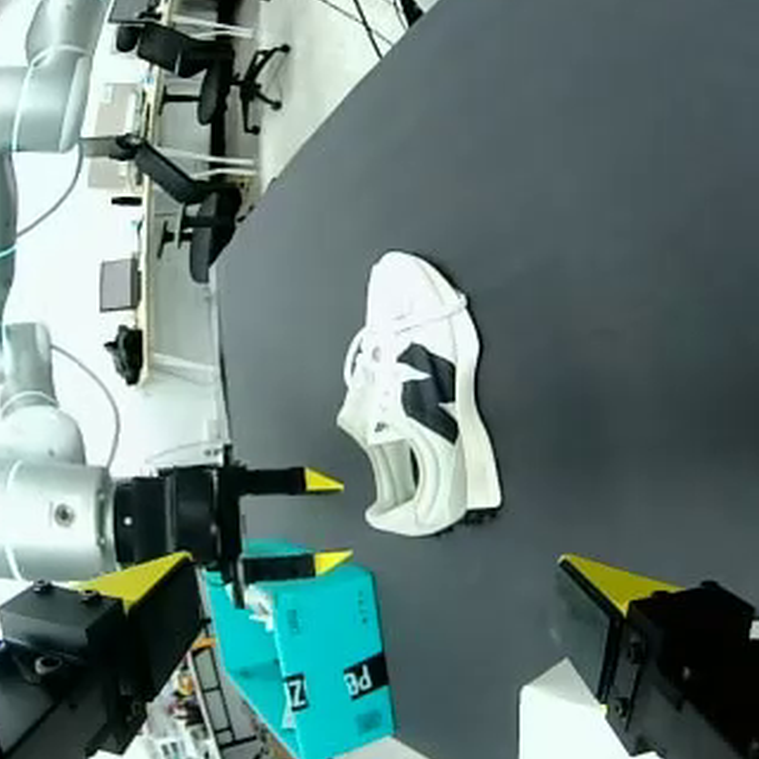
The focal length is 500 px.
Does the shoe measure less than 7 cm from side to side? Answer yes or no.
Answer:
no
how long is the shoe
Use cm.
Answer:
27.9
Estimate, in the real 3D scene, the distance from the teal shoebox at pixel (x=311, y=672) to the shoe at pixel (x=411, y=364). Use cm.
Answer:
44.5
Could you check which is nearer to the camera, the shoe or the teal shoebox?
Answer:
shoe
